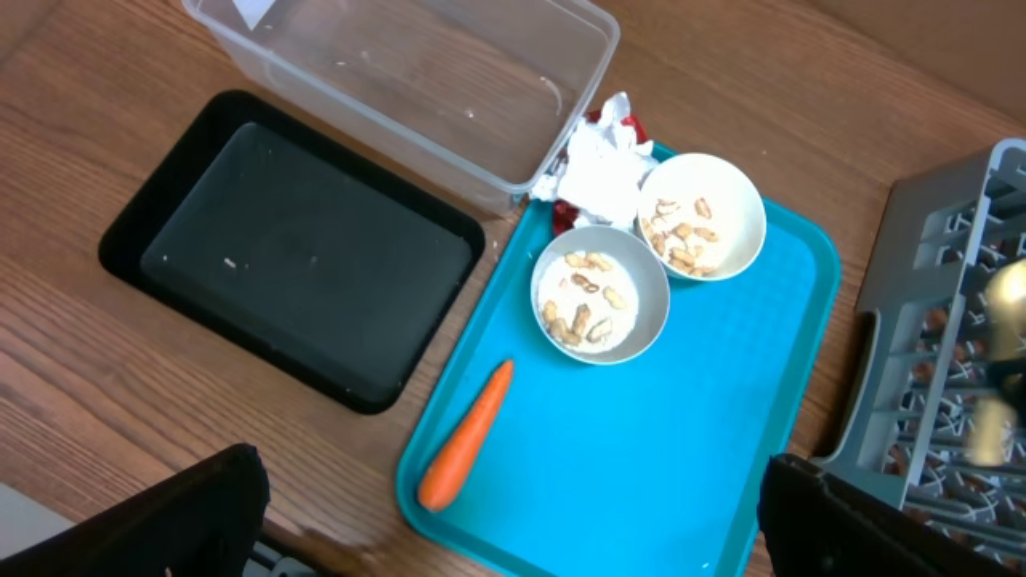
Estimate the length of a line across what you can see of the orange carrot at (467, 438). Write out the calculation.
True span ≈ 13.6 cm
Edge pixels: (427, 509), (512, 361)
Span in pixels = sqrt((512 - 427)^2 + (509 - 361)^2) = 171 px
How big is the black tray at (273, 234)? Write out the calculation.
True span ≈ 27.4 cm
Edge pixels: (157, 170), (437, 328)
Span in pixels = sqrt((437 - 157)^2 + (328 - 170)^2) = 322 px
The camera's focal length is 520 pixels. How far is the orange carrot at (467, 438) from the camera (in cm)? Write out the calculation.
Distance from the camera = focal length * true span / span in pixels = 520 * 13.6 / 171 = 41.4 cm
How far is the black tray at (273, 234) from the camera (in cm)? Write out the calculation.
Distance from the camera = focal length * true span / span in pixels = 520 * 27.4 / 322 = 44.2 cm
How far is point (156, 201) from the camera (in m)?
0.444
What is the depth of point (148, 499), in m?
0.070
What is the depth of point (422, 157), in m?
0.430
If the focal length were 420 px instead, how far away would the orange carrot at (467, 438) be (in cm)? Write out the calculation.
Distance from the camera = focal length * true span / span in pixels = 420 * 13.6 / 171 = 33.4 cm
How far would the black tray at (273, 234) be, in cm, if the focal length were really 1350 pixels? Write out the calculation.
Distance from the camera = focal length * true span / span in pixels = 1350 * 27.4 / 322 = 114.9 cm
